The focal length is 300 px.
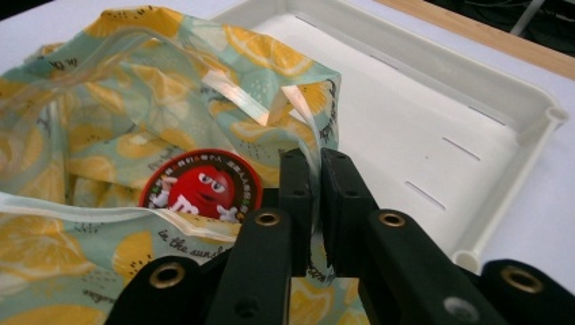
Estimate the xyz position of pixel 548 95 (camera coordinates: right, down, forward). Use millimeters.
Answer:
(217, -55, 242)

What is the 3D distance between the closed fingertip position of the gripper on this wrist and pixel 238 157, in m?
0.065

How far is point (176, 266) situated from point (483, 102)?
319 millimetres

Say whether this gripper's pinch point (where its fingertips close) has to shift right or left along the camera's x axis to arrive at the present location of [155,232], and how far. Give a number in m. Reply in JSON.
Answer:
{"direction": "left", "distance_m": 0.062}

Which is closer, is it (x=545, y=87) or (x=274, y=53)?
(x=274, y=53)

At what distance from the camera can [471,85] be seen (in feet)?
0.929

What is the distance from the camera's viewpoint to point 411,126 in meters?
0.272

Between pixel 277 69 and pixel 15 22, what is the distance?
433mm

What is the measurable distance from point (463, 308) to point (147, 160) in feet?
0.662

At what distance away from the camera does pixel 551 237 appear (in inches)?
8.49

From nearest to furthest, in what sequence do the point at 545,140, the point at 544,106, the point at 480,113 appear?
1. the point at 545,140
2. the point at 544,106
3. the point at 480,113

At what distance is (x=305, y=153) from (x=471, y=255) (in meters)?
0.134

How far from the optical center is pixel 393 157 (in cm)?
25.3

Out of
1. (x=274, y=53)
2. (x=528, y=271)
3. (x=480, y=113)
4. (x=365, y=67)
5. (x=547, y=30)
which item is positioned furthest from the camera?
(x=547, y=30)

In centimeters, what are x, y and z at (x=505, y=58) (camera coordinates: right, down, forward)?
(24.7, -11.7, 33.1)

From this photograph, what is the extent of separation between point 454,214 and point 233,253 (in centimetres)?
21.6

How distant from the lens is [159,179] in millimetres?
158

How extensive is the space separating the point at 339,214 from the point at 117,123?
0.197 meters

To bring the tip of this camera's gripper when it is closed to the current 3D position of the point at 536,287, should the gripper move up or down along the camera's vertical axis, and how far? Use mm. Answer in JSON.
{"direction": "down", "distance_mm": 17}

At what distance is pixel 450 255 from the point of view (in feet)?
0.680

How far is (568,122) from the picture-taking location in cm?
27.7

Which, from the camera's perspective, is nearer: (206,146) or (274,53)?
(274,53)

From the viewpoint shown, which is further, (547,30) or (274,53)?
(547,30)

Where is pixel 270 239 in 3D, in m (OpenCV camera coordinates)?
(-0.004, 0.017, 0.064)

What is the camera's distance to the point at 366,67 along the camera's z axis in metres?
0.319

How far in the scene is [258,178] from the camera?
0.519ft

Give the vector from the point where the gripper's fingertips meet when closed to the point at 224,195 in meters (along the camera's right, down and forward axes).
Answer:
(-0.041, 0.011, 0.038)
